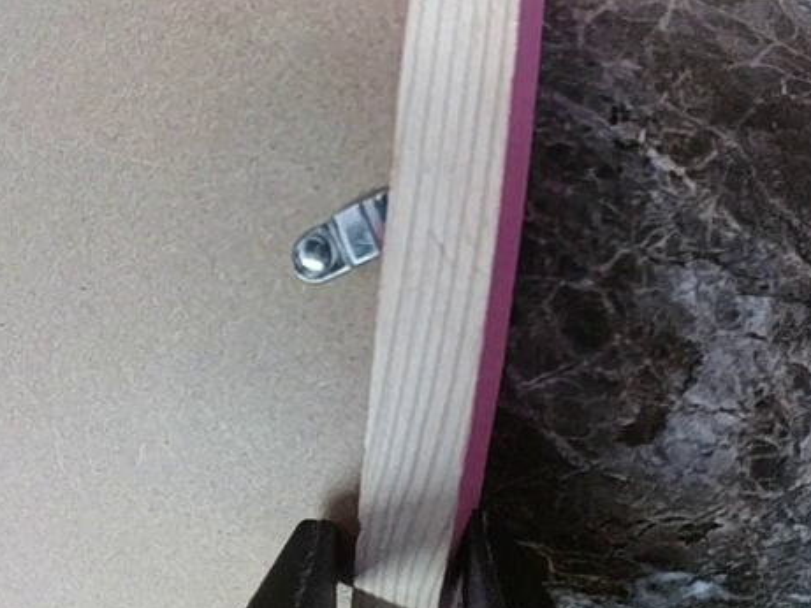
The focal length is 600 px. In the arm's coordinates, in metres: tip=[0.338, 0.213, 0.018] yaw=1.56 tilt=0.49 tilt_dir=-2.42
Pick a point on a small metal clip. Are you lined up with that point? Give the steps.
Small metal clip: pixel (347, 241)
Where the gripper would land: (401, 543)
Gap right in the image ~ -0.008 m
Gap up in the image ~ 0.052 m
Image right, in the arm's axes = (cos(yaw), sin(yaw)) = (cos(1.56), sin(1.56)) = (0.011, 1.000)
Image up, in the arm's axes = (-sin(yaw), cos(yaw)) = (-1.000, 0.011)
Move = gap right * image right + gap up * image up = -0.008 * (0.011, 1.000) + 0.052 * (-1.000, 0.011) = (-0.052, -0.007) m
New position = tip + move = (0.338, 0.213) + (-0.052, -0.007) = (0.286, 0.206) m
Distance to move = sqrt((-0.052)**2 + (-0.007)**2) = 0.052 m
Lined up (within 0.02 m)? 0.052 >= 0.02, so no
